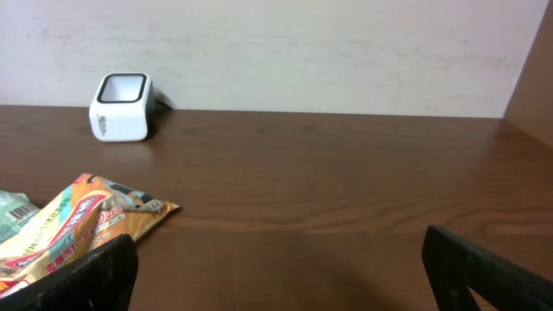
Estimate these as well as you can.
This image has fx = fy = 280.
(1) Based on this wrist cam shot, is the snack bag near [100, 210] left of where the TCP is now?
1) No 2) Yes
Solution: 2
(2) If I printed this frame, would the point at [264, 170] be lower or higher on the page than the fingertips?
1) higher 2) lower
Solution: 1
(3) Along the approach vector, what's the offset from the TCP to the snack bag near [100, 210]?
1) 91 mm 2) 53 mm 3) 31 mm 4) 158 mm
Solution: 4
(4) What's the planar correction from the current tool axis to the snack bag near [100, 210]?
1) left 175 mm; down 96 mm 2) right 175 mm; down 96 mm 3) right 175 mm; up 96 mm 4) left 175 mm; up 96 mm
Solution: 1
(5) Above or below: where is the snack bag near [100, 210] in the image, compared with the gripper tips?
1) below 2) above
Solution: 2
